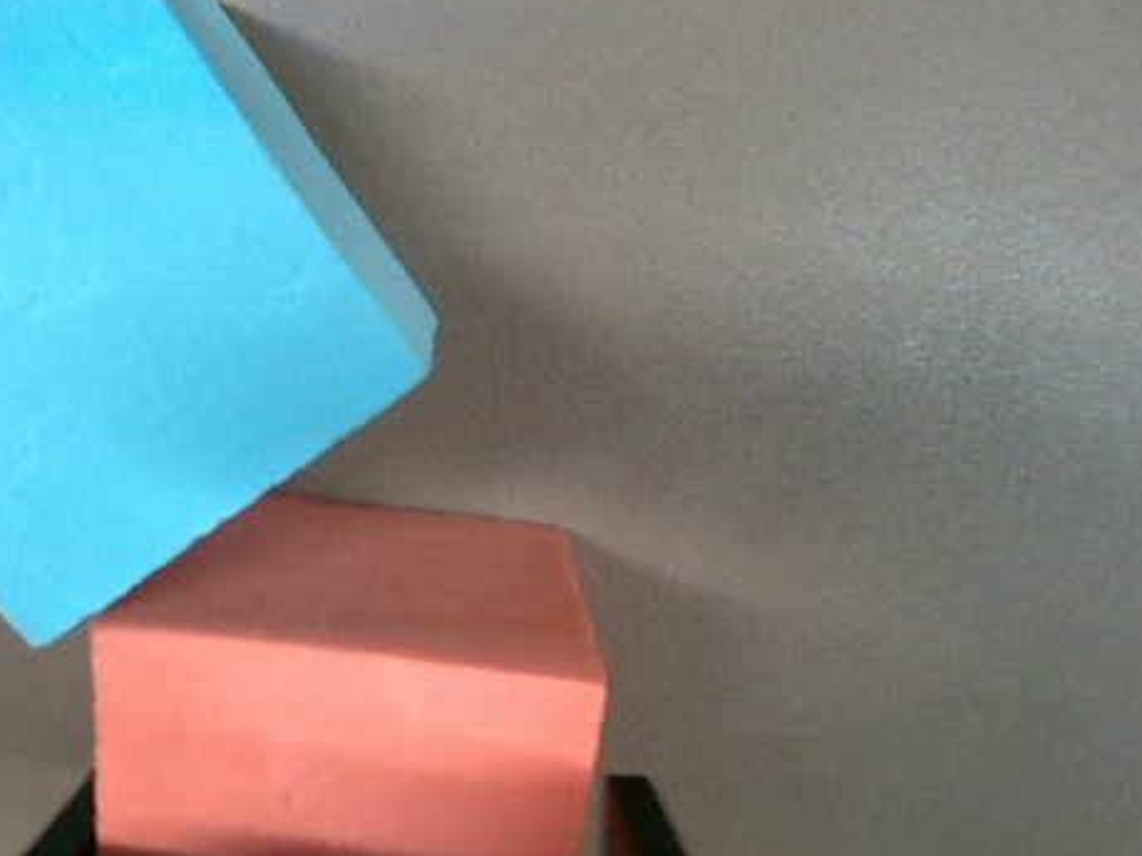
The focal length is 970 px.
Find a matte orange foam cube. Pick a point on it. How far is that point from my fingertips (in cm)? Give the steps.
Where the fingertips would meet: pixel (371, 838), depth: about 16.4 cm
Matte orange foam cube: pixel (351, 698), depth: about 11.5 cm
Forward = object depth - fingertip depth = 11.5 - 16.4 = -4.9 cm
Right of the fingertips: about 0.1 cm
Down from the fingertips: about -3.5 cm
Total distance = sqrt(forward^2 + right^2 + down^2) = sqrt((-4.9)^2 + 0.1^2 + (-3.5)^2) = 6.0 cm
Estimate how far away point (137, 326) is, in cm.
10.3
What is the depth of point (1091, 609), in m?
0.172
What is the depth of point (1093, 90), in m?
0.149
